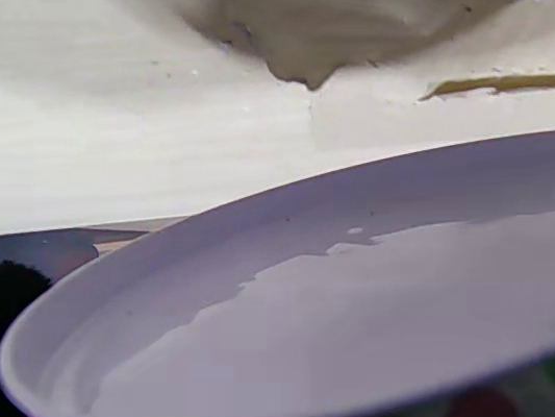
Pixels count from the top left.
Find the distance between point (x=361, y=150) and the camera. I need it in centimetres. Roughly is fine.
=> 33 cm
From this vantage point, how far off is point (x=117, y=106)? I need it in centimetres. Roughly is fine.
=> 23 cm
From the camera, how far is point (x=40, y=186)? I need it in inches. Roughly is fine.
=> 15 in
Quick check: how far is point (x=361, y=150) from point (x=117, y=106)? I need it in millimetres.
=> 153 mm
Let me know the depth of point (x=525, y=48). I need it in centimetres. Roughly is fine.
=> 18 cm
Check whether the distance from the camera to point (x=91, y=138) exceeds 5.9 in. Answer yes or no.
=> Yes
